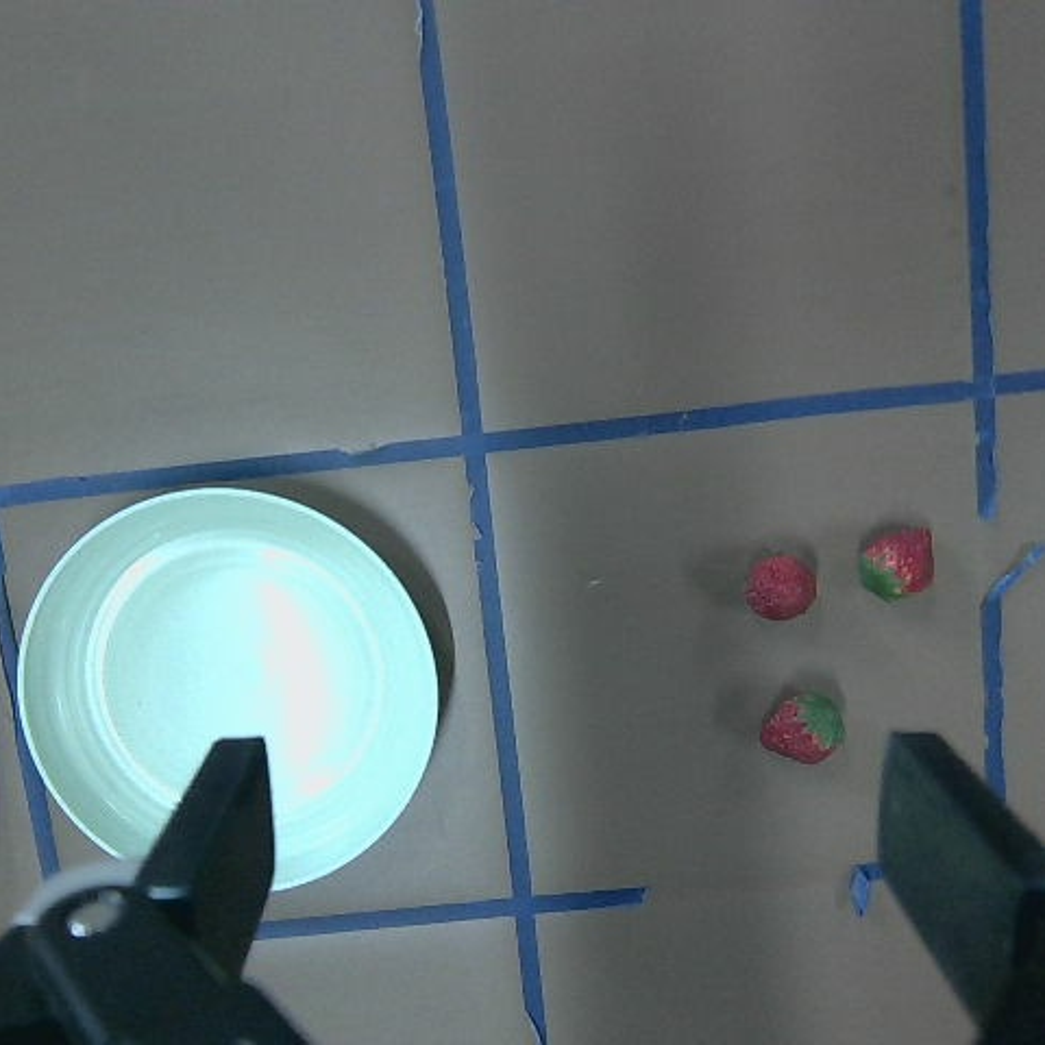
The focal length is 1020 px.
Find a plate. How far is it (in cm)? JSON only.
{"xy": [214, 615], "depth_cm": 49.0}
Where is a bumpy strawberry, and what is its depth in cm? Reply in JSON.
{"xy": [804, 730], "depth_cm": 47.0}
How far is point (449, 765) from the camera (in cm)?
50.5
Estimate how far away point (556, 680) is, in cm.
49.8
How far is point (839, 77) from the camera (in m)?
0.452
